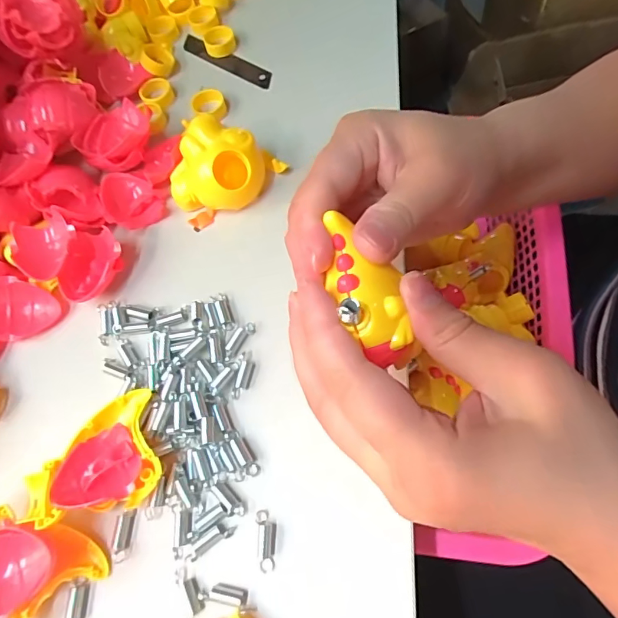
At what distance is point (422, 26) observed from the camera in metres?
1.093

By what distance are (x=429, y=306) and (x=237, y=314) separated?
5.73 inches

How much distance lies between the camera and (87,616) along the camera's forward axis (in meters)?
0.228

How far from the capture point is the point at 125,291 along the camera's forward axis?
299 mm

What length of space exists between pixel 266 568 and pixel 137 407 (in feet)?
0.358

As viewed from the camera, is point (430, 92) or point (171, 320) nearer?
point (171, 320)

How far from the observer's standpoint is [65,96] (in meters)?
0.324

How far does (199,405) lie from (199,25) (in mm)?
330

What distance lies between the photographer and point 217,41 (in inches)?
14.86

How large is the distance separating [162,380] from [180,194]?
0.417 ft

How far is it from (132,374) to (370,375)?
0.172 m

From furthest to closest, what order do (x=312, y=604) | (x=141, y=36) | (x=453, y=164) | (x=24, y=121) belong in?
(x=141, y=36) > (x=24, y=121) > (x=312, y=604) > (x=453, y=164)

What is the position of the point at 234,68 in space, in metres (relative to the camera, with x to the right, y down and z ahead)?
(-0.061, -0.198, 0.374)

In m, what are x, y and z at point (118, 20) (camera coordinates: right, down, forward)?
(-0.161, -0.242, 0.384)

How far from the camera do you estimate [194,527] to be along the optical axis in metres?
0.234

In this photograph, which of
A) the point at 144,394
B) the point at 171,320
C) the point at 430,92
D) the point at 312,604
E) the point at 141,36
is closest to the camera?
the point at 312,604

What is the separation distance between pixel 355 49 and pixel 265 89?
0.871 ft

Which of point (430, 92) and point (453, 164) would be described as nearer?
point (453, 164)

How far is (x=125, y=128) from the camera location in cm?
32.7

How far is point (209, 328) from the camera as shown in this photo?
0.916ft

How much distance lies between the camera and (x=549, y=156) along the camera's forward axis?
25.5cm

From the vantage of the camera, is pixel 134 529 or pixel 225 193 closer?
pixel 134 529

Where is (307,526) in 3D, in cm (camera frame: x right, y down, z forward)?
(-0.1, 11.3, 23.6)
